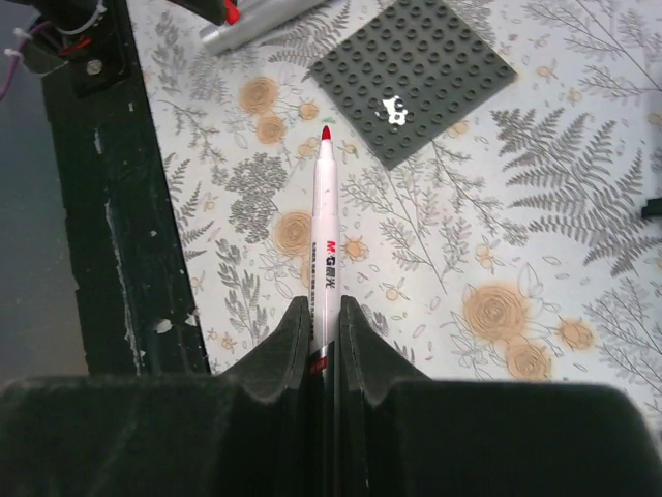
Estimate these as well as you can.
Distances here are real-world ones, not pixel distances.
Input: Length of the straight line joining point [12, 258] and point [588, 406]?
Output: about 53.7cm
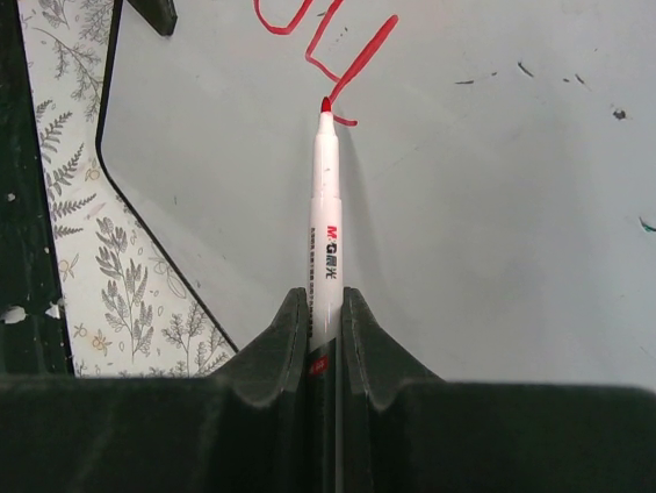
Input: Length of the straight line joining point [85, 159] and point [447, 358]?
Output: about 31.4cm
